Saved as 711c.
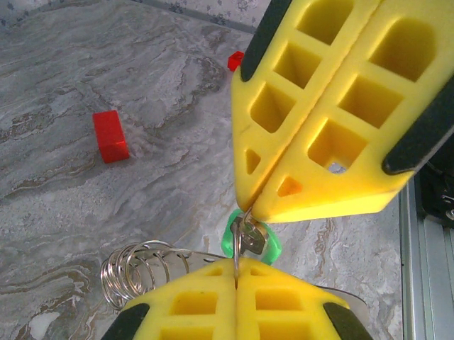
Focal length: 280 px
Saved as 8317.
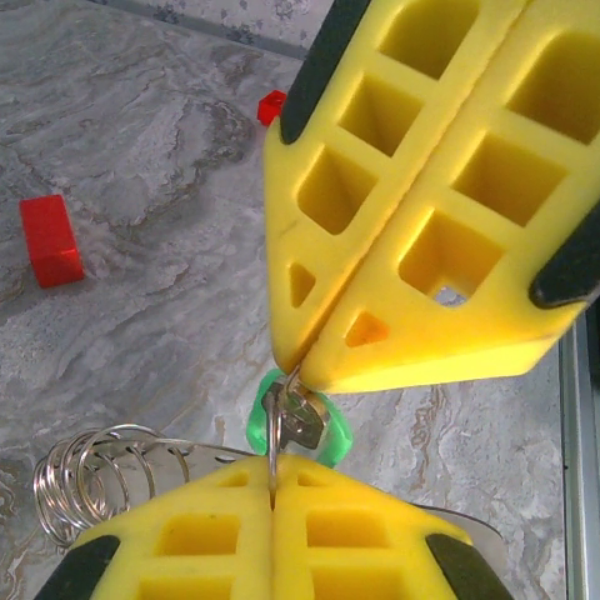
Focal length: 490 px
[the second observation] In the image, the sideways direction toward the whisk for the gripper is left.
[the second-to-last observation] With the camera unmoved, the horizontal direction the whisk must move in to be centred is right.
